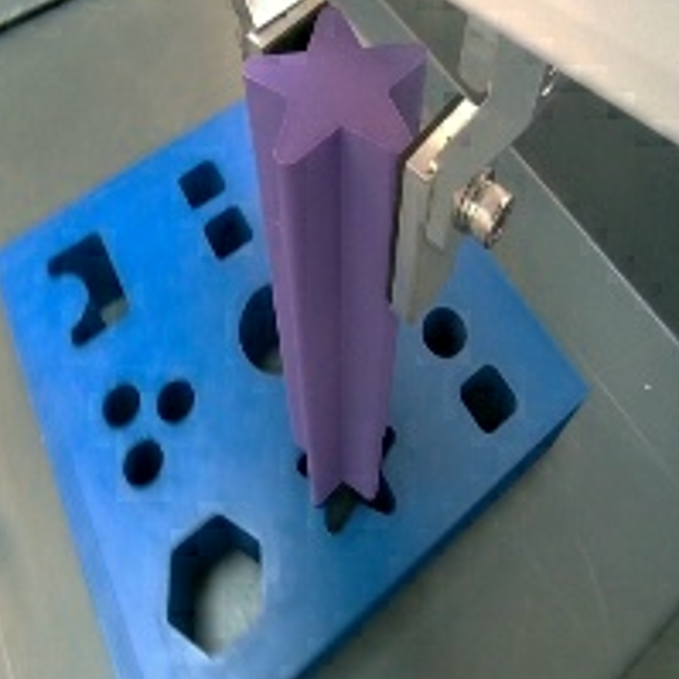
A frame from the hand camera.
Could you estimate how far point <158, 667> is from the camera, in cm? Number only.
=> 20.8
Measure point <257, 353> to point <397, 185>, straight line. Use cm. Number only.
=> 20.0
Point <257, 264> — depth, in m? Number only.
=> 0.282
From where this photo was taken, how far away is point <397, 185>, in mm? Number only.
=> 114
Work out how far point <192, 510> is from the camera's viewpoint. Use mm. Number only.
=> 232
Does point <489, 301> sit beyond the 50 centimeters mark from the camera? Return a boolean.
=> False
